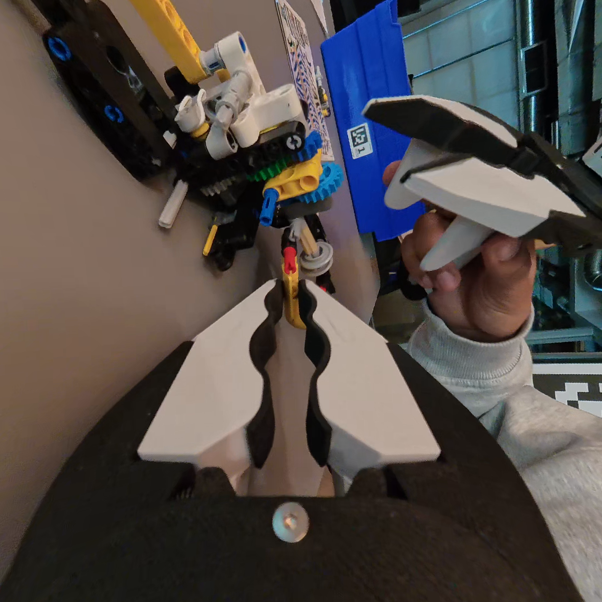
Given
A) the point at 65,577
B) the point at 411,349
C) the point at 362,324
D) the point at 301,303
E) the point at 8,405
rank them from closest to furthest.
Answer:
the point at 65,577 < the point at 8,405 < the point at 362,324 < the point at 301,303 < the point at 411,349

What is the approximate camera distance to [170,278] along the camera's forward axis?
4.56 inches

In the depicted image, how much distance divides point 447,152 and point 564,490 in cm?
29.7

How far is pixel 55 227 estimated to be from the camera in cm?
8.1

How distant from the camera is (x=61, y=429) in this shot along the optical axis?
74mm

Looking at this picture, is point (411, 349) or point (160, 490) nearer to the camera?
point (160, 490)

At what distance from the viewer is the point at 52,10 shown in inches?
3.21

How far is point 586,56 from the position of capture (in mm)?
3902

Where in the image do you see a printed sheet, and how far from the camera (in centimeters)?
(302, 66), 33.7 centimeters

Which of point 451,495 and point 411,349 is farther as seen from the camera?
point 411,349

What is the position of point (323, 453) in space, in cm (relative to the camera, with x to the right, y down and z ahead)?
(0.6, 3.8, 7.5)

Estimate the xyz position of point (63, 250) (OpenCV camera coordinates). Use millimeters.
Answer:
(-64, -13, 82)

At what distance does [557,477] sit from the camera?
269mm

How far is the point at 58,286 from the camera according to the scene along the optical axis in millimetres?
79

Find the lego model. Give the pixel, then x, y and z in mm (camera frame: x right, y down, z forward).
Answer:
(246,137), at (-18, -54, 105)

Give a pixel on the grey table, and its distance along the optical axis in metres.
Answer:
[29, 303], 0.073 metres

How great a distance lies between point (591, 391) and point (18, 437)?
0.916 meters

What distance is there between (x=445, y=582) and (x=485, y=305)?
20.2 cm

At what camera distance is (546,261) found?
191.85 inches

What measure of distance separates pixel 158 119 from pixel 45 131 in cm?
3.5
